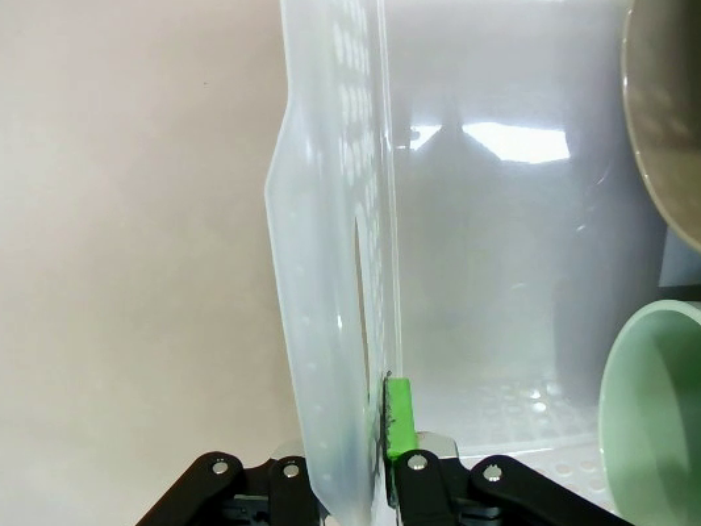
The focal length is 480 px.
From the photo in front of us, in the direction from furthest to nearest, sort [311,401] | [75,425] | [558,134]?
[75,425], [558,134], [311,401]

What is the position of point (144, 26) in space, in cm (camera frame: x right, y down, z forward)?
(-7.9, -8.9, 15.4)

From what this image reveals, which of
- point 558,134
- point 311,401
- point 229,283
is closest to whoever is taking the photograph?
point 311,401

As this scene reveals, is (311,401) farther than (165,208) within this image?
No

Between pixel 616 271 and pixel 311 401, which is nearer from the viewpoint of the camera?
pixel 311 401

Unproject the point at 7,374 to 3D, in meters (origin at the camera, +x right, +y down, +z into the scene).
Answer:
(-0.206, 0.066, 0.228)

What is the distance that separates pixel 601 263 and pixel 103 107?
0.689 feet

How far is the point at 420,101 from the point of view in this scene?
160 millimetres

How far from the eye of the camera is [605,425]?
17.6 centimetres

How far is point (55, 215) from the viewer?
18.7 cm

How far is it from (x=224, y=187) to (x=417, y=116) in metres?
0.075

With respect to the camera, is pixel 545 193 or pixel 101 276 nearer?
pixel 545 193

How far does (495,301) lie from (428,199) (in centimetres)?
4.9

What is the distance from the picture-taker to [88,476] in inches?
9.64

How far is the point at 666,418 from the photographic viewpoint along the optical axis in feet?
0.557

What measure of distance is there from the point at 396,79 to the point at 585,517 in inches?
5.70

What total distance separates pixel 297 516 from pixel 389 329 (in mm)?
110

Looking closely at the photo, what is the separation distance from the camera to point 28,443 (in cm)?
24.7

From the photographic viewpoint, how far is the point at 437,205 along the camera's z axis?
172mm

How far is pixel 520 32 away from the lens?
149mm

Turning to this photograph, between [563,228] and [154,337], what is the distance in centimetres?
17.9

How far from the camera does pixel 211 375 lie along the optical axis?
0.666 ft

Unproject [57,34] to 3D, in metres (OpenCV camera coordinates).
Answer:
(-0.124, -0.096, 0.158)
